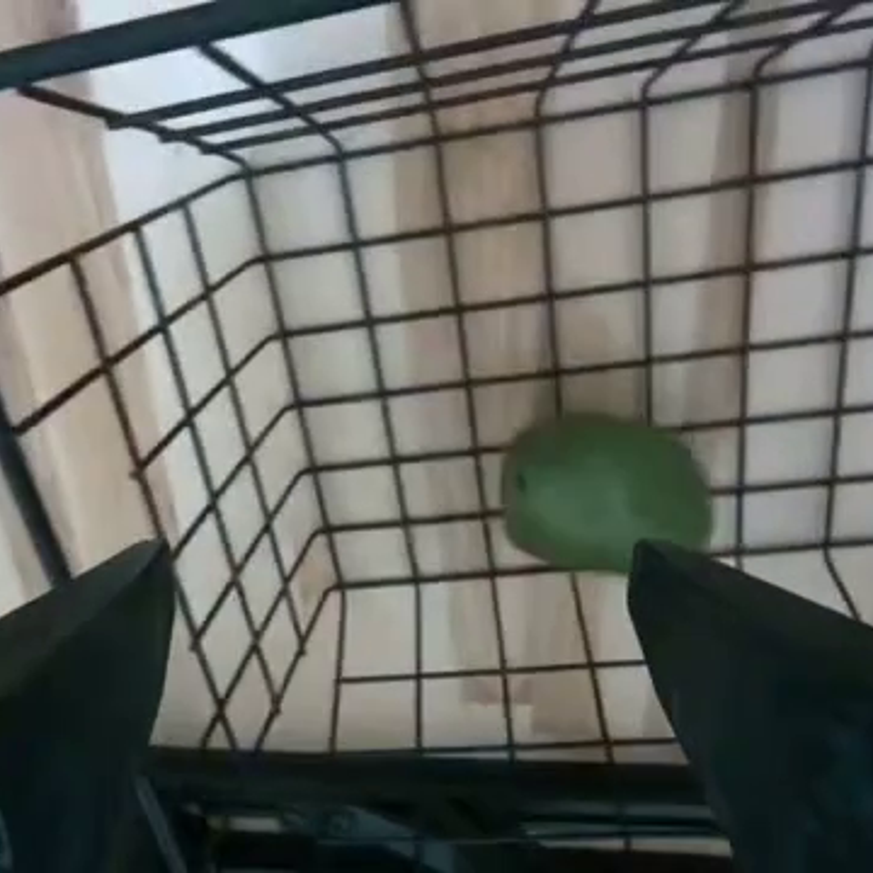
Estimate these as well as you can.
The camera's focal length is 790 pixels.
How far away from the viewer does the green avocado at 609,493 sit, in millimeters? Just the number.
227
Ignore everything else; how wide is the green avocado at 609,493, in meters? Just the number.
0.066
